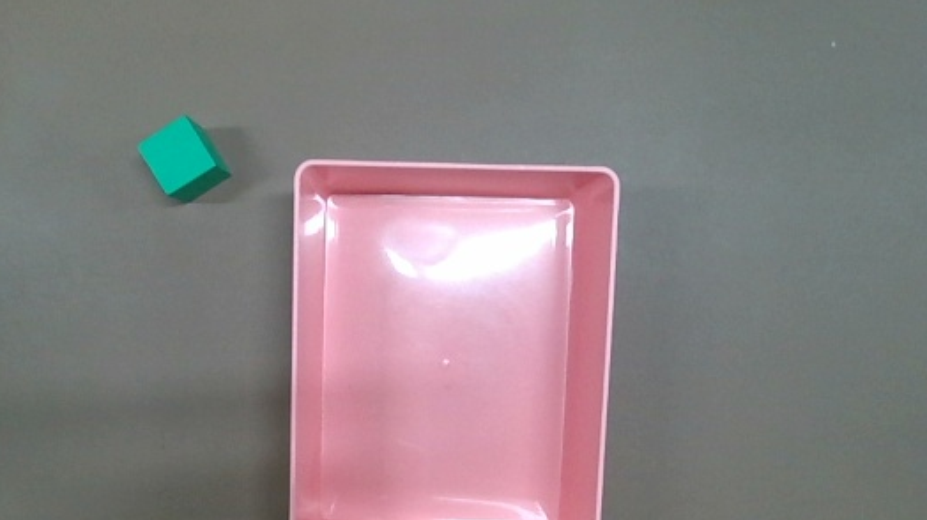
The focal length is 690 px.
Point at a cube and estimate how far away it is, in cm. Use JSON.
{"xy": [181, 154], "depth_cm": 55.9}
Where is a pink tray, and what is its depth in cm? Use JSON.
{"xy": [455, 283], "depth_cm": 61.0}
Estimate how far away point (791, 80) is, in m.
0.583
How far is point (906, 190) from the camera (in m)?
0.588
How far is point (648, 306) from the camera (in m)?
0.606
